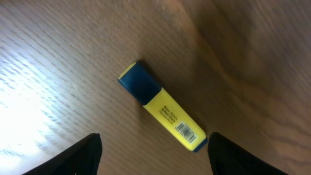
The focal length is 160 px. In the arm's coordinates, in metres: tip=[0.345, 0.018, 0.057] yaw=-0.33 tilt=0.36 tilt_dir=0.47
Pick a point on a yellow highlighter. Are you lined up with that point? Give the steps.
Yellow highlighter: pixel (163, 112)
Spot straight below the gripper: (137, 110)
Error right in the image ~ 0.022 m
Error up in the image ~ 0.001 m
Image right, in the arm's axes = (cos(yaw), sin(yaw)) = (cos(-0.33), sin(-0.33)) = (0.946, -0.324)
Image up, in the arm's axes = (-sin(yaw), cos(yaw)) = (0.324, 0.946)
Move = error right * image right + error up * image up = 0.022 * (0.946, -0.324) + 0.001 * (0.324, 0.946) = (0.021, -0.006) m
New position = tip + move = (0.345, 0.018) + (0.021, -0.006) = (0.366, 0.012) m
Distance to move = sqrt(0.021**2 + (-0.006)**2) = 0.022 m
Lined up (within 0.02 m)? 0.022 >= 0.02, so no
